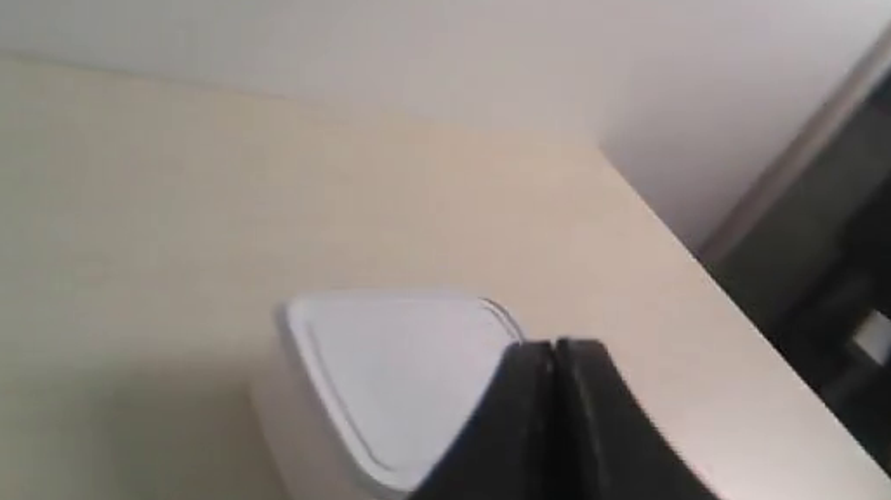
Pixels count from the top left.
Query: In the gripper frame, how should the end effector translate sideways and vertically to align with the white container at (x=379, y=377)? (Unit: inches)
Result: 3.7 in left / 8.0 in down
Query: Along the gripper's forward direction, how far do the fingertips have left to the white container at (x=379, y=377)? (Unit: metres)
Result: around 0.308 m
